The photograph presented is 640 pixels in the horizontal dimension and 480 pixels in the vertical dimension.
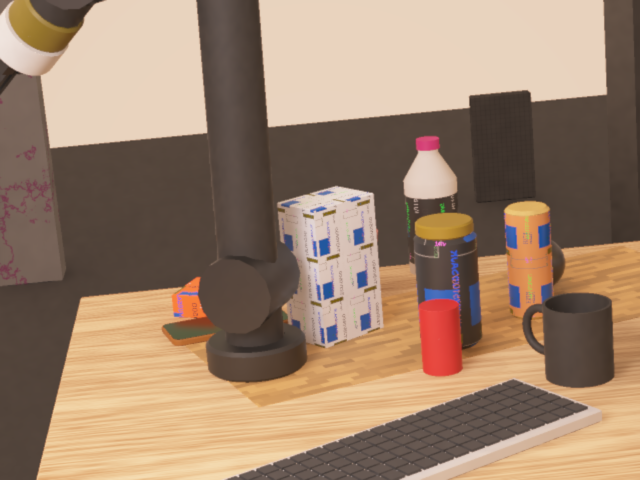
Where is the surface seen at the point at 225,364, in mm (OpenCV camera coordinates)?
(-105, 138, 1756)

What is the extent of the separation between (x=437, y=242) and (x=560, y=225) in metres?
2.965

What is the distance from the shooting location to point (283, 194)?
5.333 m

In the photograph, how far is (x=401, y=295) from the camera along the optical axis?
201.6cm

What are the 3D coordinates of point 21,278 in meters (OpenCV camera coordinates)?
(-0.856, 0.110, 4.532)

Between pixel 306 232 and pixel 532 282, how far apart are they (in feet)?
0.907

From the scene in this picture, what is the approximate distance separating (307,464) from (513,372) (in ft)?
1.085

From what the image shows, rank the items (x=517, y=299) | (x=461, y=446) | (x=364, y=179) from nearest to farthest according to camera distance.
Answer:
(x=461, y=446)
(x=517, y=299)
(x=364, y=179)

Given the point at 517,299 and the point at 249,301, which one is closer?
the point at 249,301

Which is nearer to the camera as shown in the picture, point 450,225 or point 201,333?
point 450,225

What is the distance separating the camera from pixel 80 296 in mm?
4380

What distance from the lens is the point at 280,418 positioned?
1647 millimetres

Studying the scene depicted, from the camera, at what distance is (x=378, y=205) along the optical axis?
5082 mm

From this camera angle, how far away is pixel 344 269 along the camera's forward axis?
6.046 feet

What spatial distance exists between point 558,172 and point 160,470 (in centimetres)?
391.3

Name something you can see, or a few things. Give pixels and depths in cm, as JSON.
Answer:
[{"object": "cylinder", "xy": [440, 337], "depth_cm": 171.2}, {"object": "keyboard", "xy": [440, 438], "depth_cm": 151.8}]

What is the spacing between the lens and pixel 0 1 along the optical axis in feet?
14.191

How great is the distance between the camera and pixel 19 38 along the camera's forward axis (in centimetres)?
172.0
